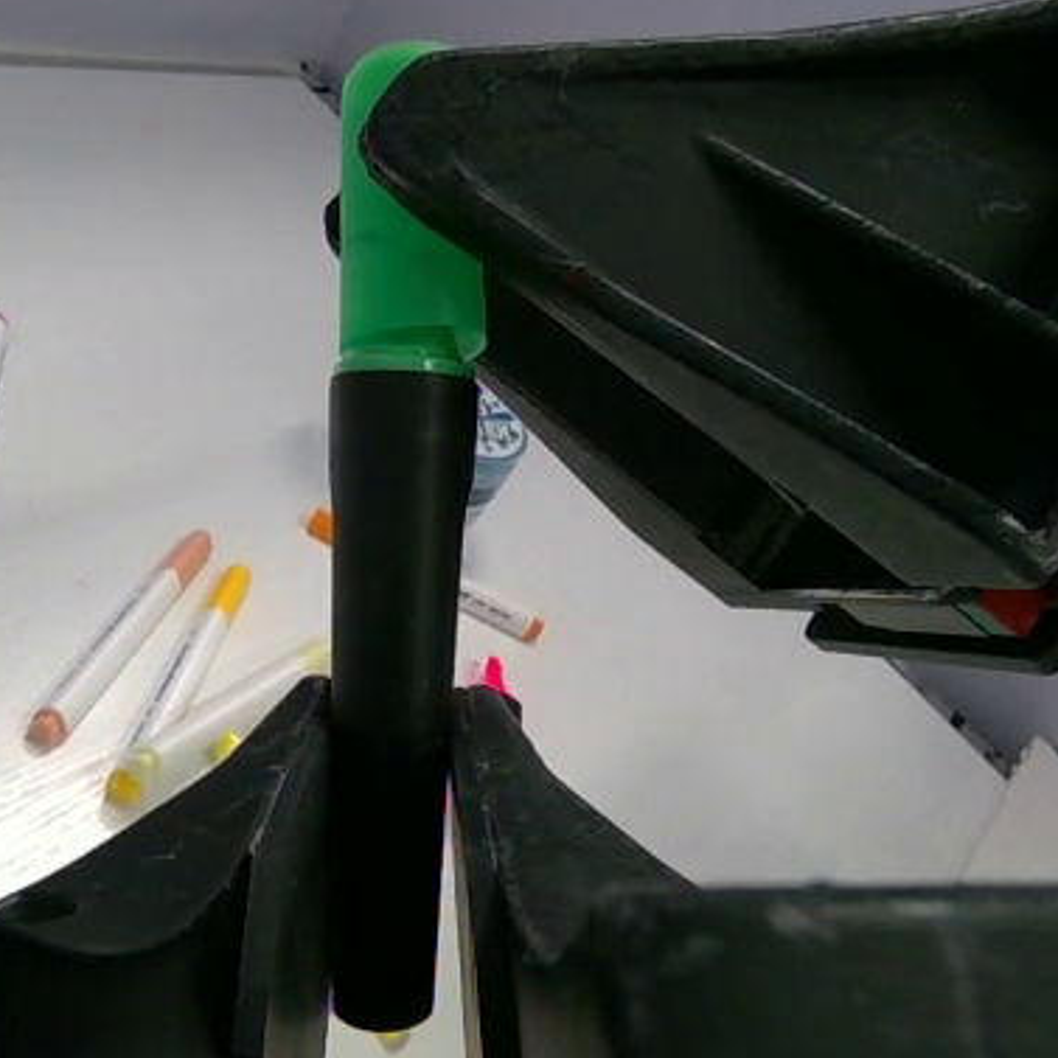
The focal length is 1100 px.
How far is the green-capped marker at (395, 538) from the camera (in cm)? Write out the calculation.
Actual size ≈ 1.4 cm
Edges: (334, 536), (461, 541)
Size in pixels = √((461 − 334)² + (541 − 536)²) = 127 px
Distance from the camera = focal length × actual size ÷ size in pixels = 1100 × 1.4 ÷ 127 = 12.1 cm
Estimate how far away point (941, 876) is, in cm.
56.6
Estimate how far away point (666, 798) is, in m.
0.51
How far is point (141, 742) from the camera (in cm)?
37.5
